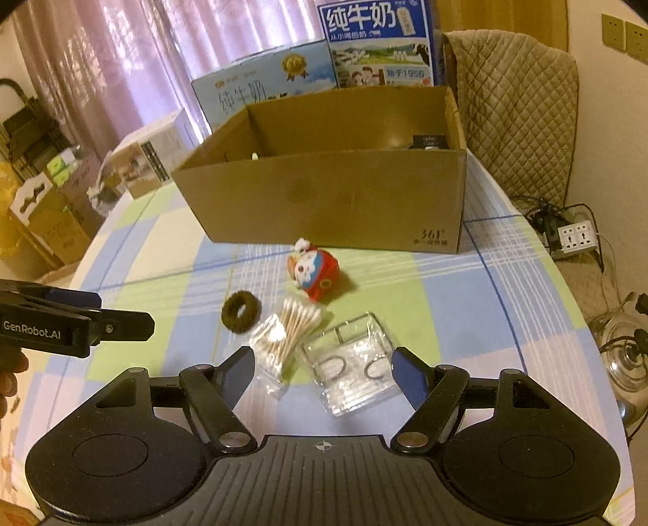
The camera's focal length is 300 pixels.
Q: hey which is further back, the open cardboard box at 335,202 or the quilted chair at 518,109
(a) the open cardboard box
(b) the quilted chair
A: b
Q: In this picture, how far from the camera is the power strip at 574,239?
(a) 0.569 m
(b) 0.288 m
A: a
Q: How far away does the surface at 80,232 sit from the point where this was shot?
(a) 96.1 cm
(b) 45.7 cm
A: a
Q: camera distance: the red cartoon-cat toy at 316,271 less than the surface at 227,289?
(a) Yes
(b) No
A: a
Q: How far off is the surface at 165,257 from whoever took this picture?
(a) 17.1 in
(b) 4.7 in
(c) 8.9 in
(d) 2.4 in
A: a
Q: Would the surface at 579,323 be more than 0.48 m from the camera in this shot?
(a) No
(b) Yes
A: a
